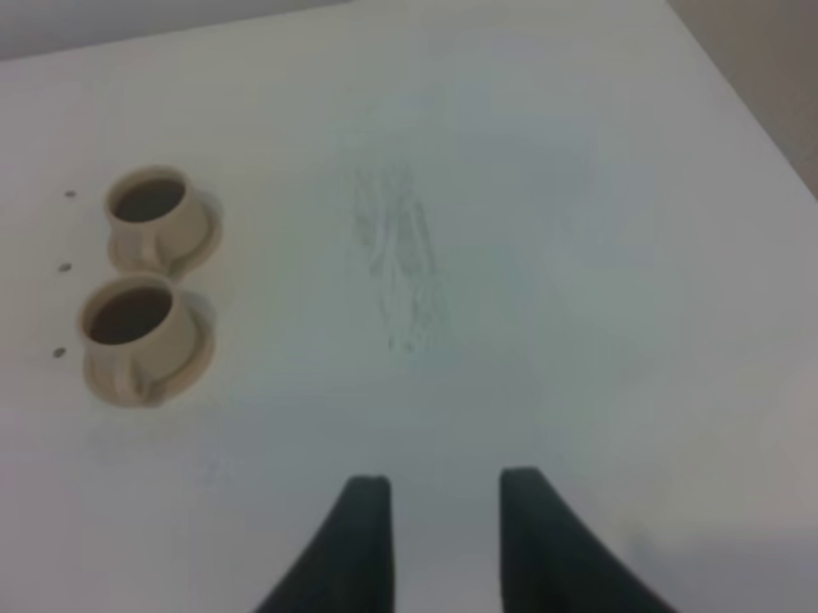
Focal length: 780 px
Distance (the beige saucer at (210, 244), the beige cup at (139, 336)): 89 mm.
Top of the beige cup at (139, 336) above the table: 48 mm.
